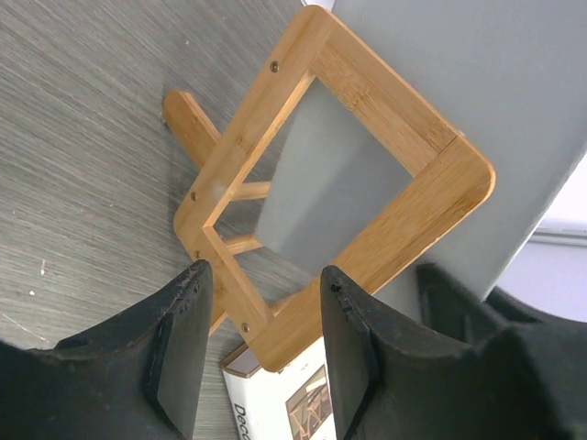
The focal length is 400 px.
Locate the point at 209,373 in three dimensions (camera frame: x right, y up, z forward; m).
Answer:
(-0.083, -0.151, 0.383)

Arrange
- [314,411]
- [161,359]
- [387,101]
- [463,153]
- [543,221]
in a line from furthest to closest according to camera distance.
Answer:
[543,221] > [314,411] > [387,101] > [463,153] > [161,359]

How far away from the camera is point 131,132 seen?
29.7 centimetres

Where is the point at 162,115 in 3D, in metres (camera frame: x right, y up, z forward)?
(-0.107, 0.085, 0.317)

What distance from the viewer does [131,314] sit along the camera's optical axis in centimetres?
9.1

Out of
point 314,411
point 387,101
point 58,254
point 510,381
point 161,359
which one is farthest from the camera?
point 314,411

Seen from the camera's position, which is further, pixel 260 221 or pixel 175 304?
pixel 260 221

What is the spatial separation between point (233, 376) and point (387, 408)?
1.129 ft

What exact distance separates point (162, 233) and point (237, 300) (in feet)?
0.291

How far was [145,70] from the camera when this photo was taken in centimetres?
30.3

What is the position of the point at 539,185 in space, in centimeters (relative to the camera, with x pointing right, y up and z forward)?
(11.4, 1.6, 19.0)

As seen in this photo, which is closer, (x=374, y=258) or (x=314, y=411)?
(x=374, y=258)

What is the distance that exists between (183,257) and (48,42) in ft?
0.621

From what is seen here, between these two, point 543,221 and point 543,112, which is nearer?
point 543,112

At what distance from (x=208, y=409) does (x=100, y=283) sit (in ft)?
0.596

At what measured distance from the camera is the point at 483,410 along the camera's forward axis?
4.2 centimetres

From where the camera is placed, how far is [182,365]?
96mm

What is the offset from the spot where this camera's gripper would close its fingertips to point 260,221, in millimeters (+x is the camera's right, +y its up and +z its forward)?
(-13, 18, 128)

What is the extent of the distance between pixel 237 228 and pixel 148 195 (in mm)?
108

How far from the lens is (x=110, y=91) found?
0.281m

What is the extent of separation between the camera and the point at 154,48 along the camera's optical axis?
307 millimetres

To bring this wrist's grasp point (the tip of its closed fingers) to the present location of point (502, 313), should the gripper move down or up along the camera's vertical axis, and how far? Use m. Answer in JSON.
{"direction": "down", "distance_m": 0.039}

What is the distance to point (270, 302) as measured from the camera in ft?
1.475

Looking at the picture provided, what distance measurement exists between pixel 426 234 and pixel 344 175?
0.209ft

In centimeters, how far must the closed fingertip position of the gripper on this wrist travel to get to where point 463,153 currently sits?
10.6

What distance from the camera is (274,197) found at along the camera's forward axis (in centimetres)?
26.7

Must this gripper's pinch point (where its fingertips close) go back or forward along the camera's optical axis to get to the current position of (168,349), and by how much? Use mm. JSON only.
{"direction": "back", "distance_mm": 68}
